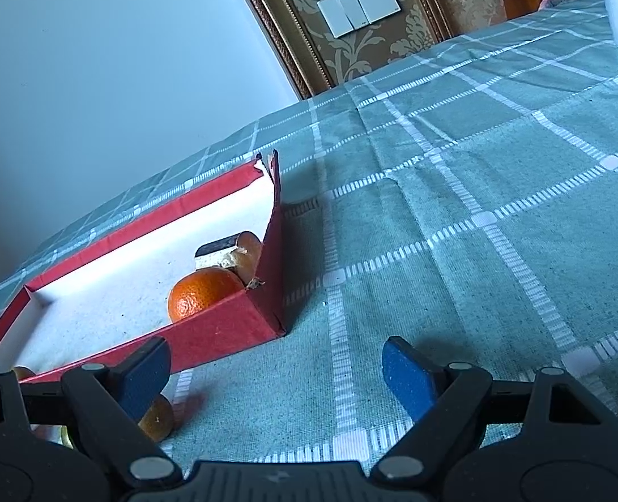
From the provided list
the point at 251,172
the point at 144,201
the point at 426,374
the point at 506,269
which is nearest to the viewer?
the point at 426,374

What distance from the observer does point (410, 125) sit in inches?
14.48

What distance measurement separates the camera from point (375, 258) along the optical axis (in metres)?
0.231

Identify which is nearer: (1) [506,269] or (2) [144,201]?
(1) [506,269]

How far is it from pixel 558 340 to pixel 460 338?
4.1cm

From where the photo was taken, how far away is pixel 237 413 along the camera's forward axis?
0.591ft

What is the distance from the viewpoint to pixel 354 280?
221 mm

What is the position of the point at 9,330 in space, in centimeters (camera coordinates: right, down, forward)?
(-30.9, 8.5, 35.5)

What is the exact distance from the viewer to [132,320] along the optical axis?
297mm

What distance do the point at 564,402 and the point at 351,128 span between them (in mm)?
390

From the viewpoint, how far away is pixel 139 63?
2.625ft

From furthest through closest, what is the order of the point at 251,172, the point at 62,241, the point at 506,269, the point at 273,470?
the point at 62,241
the point at 251,172
the point at 506,269
the point at 273,470

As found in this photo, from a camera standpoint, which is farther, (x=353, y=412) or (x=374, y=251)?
(x=374, y=251)

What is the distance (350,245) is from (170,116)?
0.754 meters

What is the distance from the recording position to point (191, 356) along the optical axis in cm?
21.4

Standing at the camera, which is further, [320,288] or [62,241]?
[62,241]

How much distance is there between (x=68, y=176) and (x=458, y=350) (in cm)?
95.1

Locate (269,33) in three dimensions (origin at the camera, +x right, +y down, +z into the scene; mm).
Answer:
(-74, -436, 767)

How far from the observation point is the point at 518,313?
0.156 metres

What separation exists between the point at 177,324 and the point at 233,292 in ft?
0.109

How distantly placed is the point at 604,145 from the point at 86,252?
17.94 inches

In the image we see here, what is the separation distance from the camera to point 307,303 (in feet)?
0.737

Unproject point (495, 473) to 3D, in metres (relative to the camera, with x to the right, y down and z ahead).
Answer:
(0.029, 0.034, 0.053)
